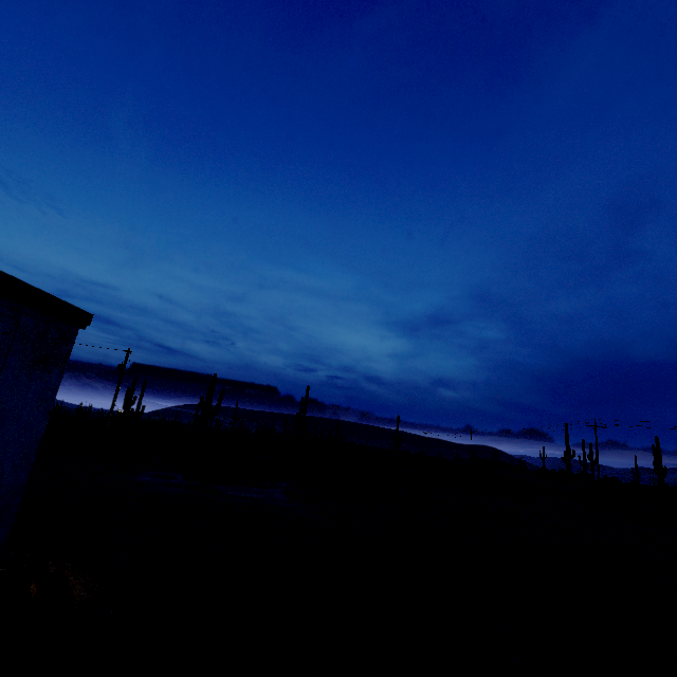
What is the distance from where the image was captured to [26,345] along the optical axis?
439 cm

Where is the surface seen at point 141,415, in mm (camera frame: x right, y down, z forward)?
(-22493, 8744, 38594)

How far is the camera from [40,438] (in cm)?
476

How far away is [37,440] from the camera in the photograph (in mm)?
4715

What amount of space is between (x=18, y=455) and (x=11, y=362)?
4.19ft

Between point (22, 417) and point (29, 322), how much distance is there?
1.26m

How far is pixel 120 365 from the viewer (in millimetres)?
27453

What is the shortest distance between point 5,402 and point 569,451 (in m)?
81.3

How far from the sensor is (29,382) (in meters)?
4.48

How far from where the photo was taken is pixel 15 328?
420 centimetres

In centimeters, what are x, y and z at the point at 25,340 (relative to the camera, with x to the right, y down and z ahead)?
(-403, 2, 436)

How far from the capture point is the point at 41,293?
4.41 meters

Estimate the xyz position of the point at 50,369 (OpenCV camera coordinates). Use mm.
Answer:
(-4072, 441, 4781)

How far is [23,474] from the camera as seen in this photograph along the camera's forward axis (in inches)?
180

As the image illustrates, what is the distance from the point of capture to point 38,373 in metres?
4.61
